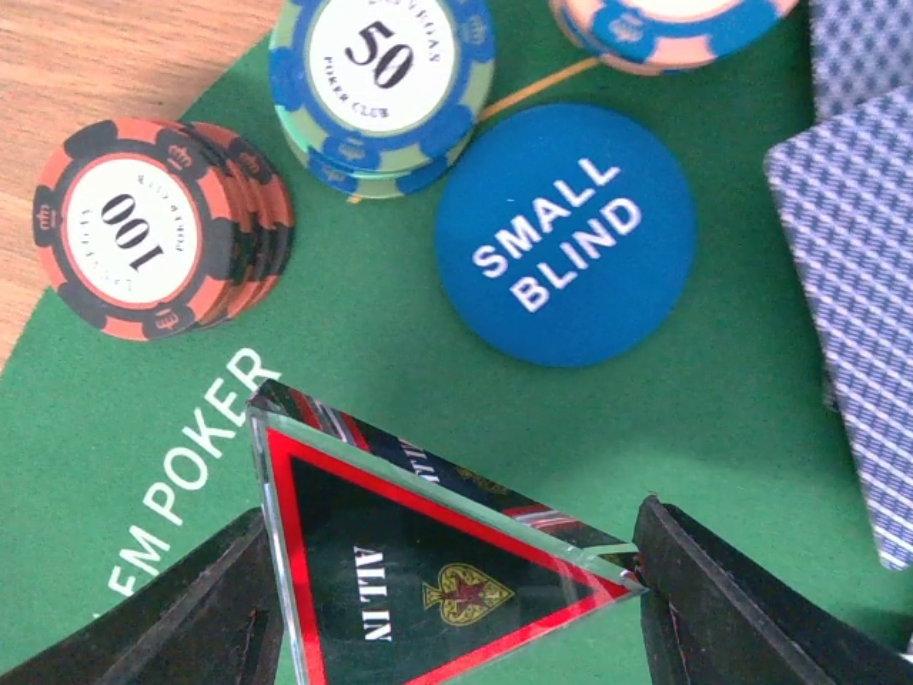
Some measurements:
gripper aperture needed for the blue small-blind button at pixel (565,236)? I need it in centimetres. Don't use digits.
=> Five centimetres
